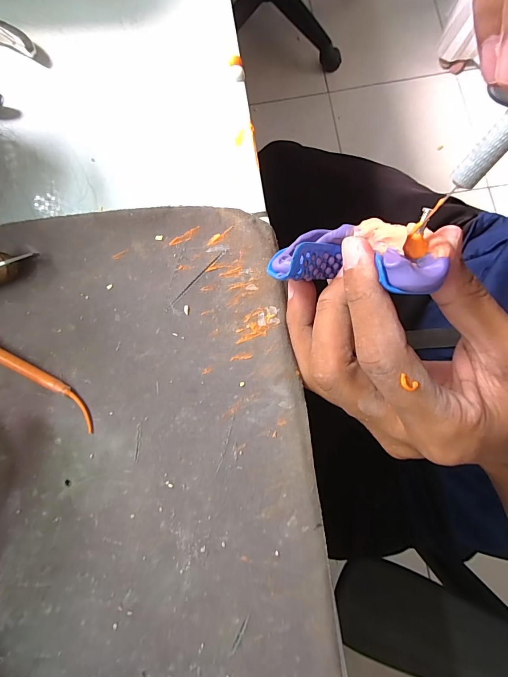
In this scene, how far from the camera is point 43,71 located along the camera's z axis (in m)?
0.187

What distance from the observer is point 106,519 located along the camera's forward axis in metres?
0.157

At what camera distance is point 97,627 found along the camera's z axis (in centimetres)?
15.1

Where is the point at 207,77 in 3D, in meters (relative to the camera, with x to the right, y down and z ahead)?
(-0.028, -0.155, 0.189)

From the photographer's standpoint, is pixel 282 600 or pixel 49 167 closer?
pixel 282 600

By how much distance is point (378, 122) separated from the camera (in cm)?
100.8

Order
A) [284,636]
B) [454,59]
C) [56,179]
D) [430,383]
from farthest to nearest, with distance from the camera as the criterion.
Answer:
[454,59] → [56,179] → [284,636] → [430,383]

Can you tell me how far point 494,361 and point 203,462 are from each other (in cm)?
13.2

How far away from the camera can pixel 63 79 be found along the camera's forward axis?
0.615ft

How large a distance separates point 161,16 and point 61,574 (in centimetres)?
30.3

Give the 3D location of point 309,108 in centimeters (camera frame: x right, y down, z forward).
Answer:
(16.9, -71.8, 101.1)

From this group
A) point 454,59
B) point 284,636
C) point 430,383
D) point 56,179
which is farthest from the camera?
point 454,59

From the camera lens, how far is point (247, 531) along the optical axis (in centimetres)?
15.8

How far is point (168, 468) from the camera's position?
16.1cm

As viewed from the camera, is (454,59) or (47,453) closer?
(47,453)

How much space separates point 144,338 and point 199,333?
2.8cm

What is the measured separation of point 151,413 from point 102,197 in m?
0.120

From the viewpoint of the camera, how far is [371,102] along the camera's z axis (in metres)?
1.013

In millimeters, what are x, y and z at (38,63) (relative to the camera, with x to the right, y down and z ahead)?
(-128, -164, 185)

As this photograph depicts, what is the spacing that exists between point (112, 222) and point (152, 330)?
2.34 inches

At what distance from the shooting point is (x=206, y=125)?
7.38 inches

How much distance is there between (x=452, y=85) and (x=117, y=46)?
3.980 feet
